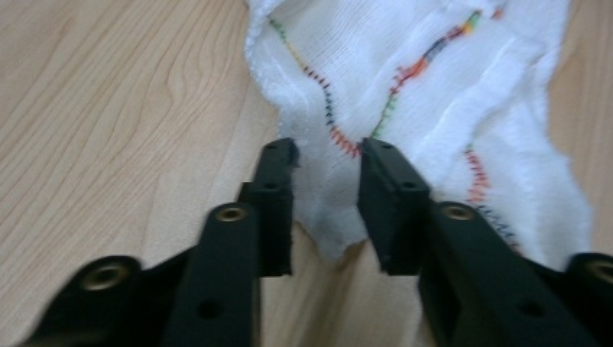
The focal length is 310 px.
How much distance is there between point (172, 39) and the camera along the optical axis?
0.153 metres

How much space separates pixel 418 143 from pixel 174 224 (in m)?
0.093

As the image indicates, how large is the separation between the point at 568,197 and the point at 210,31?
0.532 feet

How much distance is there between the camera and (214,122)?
0.134 m

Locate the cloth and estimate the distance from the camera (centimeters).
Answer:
(435, 87), 11.4 centimeters

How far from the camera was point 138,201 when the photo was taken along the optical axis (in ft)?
0.401

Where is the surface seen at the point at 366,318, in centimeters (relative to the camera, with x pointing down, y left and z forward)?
(4.8, -2.0, 10.3)

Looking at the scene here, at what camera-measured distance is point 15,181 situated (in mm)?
128

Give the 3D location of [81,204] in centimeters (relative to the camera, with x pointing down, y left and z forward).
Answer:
(1.2, 8.9, 12.3)

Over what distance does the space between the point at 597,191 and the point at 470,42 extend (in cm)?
7.3

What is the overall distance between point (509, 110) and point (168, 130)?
135 mm

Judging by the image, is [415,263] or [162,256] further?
[162,256]

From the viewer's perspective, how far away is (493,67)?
121 mm

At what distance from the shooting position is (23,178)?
0.128m

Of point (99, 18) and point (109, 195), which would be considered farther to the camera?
point (99, 18)

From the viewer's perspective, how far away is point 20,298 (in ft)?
0.361

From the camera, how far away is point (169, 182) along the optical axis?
0.125 m
